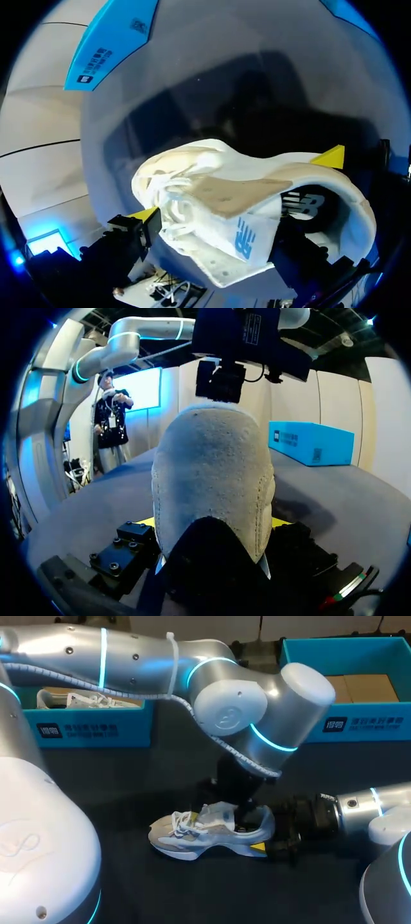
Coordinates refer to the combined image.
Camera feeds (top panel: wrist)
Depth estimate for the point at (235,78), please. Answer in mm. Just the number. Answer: 152
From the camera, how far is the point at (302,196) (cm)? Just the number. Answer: 10.6
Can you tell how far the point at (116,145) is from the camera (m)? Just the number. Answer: 0.290
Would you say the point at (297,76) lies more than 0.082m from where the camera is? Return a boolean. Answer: true
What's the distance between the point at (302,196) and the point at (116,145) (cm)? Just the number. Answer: 37.3
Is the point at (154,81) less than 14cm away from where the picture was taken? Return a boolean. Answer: false
